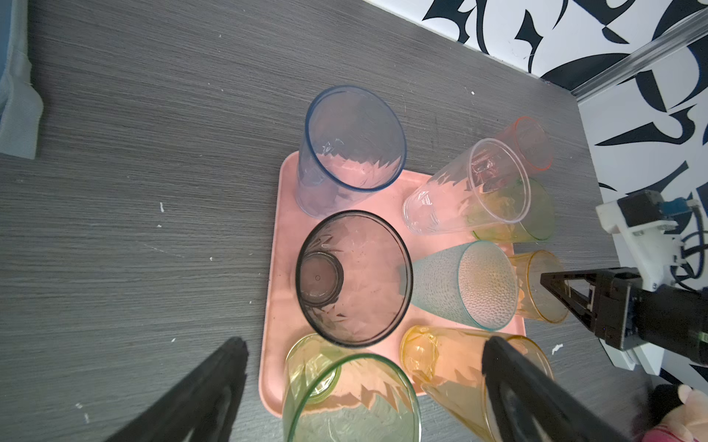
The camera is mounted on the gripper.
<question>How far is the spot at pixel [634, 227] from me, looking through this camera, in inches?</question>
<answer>approx. 10.0 in</answer>
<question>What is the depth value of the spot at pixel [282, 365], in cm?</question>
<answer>approx. 25.6 cm</answer>
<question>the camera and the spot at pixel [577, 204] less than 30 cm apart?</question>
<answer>no</answer>
